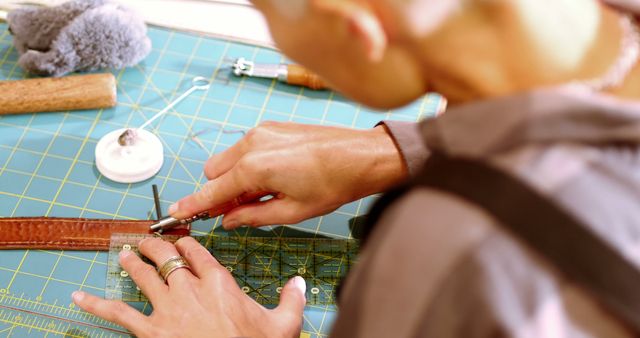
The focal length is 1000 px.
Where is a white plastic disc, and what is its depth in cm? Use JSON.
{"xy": [129, 157], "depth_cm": 82.4}
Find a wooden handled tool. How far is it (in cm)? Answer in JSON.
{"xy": [279, 73], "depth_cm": 89.7}
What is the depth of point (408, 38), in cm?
52.5
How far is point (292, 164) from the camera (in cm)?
74.2
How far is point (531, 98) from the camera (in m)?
0.511
